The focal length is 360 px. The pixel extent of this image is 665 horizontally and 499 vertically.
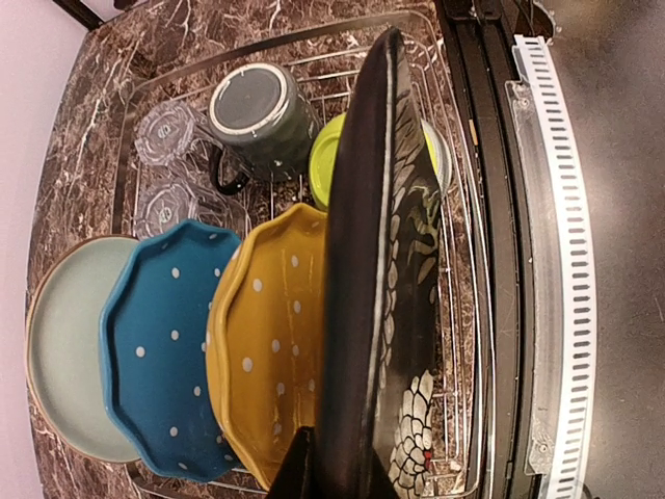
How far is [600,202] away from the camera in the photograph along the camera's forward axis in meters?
0.281

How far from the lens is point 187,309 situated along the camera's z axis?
24.7 cm

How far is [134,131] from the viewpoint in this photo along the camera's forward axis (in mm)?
455

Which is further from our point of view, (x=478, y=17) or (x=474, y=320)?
(x=478, y=17)

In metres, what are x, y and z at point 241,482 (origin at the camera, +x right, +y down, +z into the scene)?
(-0.092, 0.260, 0.335)

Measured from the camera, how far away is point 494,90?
1.082 feet

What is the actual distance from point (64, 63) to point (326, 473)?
891 millimetres

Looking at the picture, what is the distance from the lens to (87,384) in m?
0.219

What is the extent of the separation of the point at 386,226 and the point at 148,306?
198 mm

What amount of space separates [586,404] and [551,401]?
1.64 inches

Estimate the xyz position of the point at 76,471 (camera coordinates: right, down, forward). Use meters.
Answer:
(-0.401, 0.358, 0.403)

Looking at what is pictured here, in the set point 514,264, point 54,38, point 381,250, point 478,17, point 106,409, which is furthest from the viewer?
point 54,38

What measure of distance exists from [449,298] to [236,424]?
226 mm

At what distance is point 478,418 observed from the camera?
0.287m

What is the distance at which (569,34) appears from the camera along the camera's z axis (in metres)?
0.309

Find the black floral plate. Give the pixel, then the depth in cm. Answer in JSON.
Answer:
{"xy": [379, 260], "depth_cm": 6.5}

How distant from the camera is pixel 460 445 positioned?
28.7 cm

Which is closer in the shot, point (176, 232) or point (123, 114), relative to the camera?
point (176, 232)
